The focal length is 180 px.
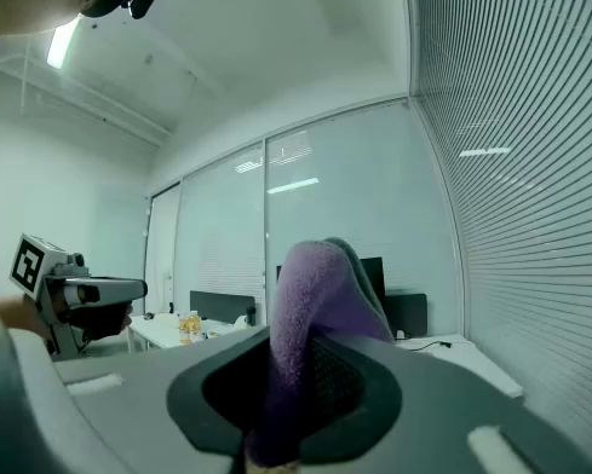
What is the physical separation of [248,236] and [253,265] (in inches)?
10.04

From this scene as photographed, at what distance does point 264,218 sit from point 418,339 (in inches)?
54.25

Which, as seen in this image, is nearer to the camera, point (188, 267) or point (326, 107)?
point (326, 107)

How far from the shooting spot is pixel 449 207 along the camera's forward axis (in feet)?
3.084

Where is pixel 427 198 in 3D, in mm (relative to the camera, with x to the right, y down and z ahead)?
(840, -243, 1016)

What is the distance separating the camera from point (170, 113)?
7.519ft

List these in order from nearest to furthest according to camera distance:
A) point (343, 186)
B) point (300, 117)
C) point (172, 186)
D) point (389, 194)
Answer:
point (389, 194), point (343, 186), point (300, 117), point (172, 186)

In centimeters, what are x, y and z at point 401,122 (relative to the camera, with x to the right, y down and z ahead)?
(79.2, -85.8, 114.3)

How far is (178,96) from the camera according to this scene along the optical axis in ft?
6.735

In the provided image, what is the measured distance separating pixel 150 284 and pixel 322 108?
3153 mm

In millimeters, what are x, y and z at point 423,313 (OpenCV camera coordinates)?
(733, 442, 894)

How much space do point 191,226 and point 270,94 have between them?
5.665ft

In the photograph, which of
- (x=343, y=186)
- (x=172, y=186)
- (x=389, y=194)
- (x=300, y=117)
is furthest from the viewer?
(x=172, y=186)

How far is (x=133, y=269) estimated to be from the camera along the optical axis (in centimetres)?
229.1

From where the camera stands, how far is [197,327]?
100.6cm

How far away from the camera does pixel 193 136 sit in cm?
224.3

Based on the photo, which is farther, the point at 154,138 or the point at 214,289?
the point at 154,138

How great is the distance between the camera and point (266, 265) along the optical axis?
142.7cm

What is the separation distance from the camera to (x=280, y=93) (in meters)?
1.665

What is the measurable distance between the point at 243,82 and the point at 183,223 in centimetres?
200.7

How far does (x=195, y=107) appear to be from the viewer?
2.329 metres

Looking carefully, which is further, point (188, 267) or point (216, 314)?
point (188, 267)

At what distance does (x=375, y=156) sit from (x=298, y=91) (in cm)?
111.5
